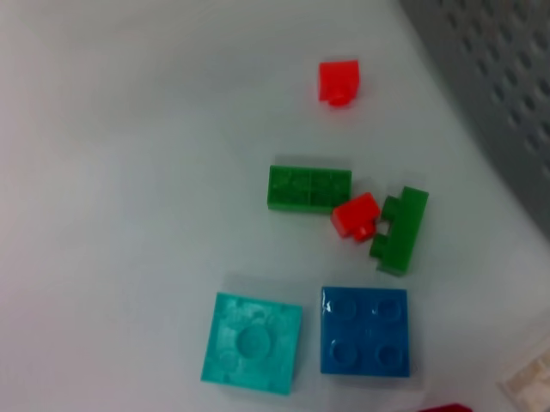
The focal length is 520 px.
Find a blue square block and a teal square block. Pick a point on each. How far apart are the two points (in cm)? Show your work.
Blue square block: pixel (363, 342), depth: about 18.5 cm
Teal square block: pixel (252, 342), depth: about 18.5 cm
Gap across the image: about 4.0 cm
Depth gap = 18.5 - 18.5 = 0.0 cm
Total distance = sqrt(gap across the image^2 + depth gap^2) = sqrt(4.0^2 + 0.0^2) = 4.0 cm
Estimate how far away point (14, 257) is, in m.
0.207
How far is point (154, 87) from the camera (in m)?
0.225
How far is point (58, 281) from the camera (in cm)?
20.4
